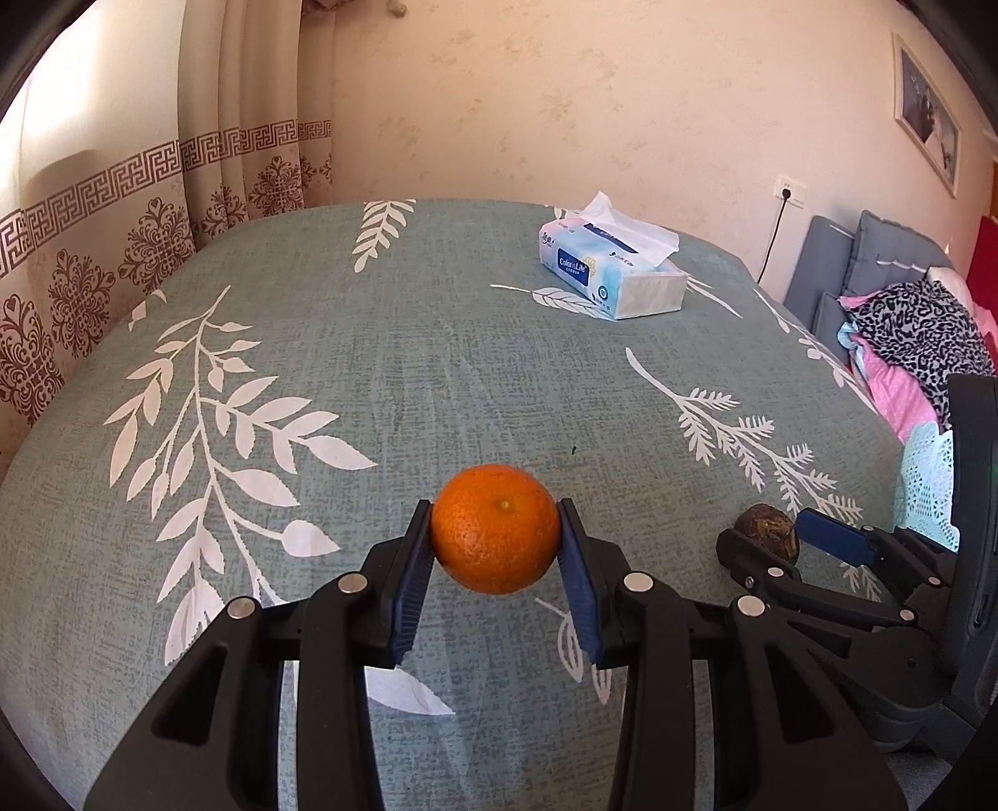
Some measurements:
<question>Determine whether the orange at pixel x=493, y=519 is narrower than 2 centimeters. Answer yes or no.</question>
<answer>no</answer>
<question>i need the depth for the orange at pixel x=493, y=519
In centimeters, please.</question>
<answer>It's about 10.1 centimeters away.</answer>
